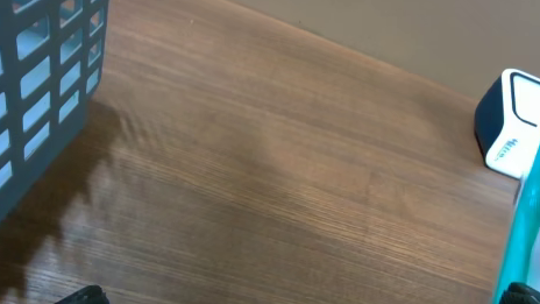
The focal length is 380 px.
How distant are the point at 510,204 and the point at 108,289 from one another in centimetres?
40.6

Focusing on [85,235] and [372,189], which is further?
[372,189]

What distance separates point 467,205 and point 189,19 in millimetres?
407

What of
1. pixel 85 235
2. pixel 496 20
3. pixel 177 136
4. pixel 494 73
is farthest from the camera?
pixel 494 73

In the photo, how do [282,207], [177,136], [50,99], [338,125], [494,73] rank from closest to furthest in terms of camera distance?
1. [50,99]
2. [282,207]
3. [177,136]
4. [338,125]
5. [494,73]

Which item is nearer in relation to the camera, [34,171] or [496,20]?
[34,171]

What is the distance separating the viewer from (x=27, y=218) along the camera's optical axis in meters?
0.250

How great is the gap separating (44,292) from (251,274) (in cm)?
12.0

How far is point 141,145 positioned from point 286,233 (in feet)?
0.460

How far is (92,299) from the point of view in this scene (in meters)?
0.088

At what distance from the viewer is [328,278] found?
27.0 centimetres

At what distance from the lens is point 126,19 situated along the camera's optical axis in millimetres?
467

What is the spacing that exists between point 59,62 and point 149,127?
0.397ft

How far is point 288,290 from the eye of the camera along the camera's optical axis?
0.256 m

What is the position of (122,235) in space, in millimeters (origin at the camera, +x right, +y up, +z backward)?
(-97, -56, -257)

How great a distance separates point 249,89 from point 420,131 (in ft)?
0.719

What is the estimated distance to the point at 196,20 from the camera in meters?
0.512

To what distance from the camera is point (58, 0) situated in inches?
7.94

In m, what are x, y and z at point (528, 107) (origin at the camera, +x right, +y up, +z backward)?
(0.317, 0.055, -0.433)

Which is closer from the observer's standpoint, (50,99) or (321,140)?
(50,99)

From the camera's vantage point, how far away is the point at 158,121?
34.9cm

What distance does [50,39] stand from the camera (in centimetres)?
20.6

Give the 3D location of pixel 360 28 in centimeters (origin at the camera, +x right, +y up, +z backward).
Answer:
(13.8, 18.7, -57.1)
